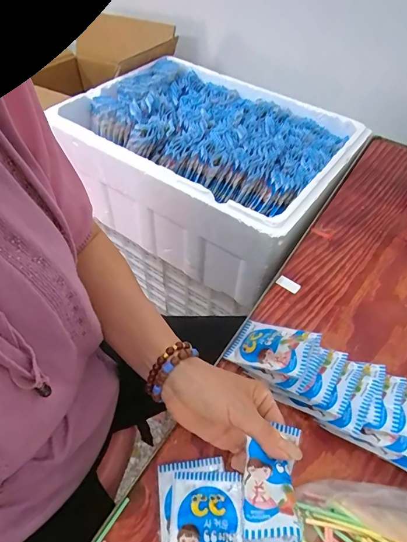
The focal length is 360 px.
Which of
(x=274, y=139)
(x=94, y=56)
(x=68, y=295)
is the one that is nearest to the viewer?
(x=68, y=295)

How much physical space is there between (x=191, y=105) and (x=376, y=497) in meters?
0.815

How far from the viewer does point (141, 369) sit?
0.364 metres

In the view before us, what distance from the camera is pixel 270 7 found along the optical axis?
4.246ft

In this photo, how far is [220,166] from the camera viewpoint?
0.720 metres

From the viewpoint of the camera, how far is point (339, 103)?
112.9cm

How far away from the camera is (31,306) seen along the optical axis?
0.825 ft

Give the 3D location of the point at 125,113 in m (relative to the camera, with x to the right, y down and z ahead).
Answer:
(-0.173, -0.346, 0.798)

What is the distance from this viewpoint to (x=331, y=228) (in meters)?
0.589

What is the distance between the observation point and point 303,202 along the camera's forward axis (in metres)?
0.607

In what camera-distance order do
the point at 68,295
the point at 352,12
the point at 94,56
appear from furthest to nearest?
the point at 94,56 > the point at 352,12 > the point at 68,295

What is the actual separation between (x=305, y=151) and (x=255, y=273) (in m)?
0.282

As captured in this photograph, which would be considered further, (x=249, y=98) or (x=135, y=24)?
(x=135, y=24)

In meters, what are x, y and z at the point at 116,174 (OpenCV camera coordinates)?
(-0.168, -0.187, 0.700)

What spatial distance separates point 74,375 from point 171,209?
37.9 cm

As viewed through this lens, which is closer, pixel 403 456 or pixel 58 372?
pixel 58 372

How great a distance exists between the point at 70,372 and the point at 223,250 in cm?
37.1

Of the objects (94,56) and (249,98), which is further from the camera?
(94,56)

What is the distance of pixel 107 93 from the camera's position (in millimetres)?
830

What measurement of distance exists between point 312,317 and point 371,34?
81.2cm

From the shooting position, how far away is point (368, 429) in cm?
37.0

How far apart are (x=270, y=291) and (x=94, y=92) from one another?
2.021ft

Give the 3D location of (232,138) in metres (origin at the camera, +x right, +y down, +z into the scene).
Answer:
(0.062, -0.276, 0.757)
